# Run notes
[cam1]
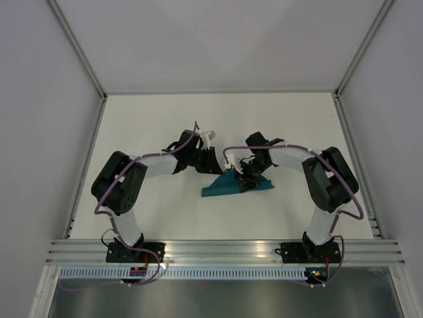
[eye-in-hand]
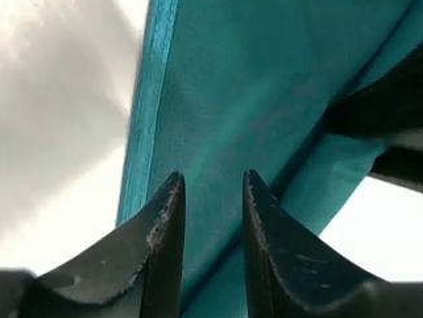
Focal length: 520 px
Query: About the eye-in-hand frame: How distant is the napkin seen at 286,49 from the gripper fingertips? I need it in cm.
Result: 8.1 centimeters.
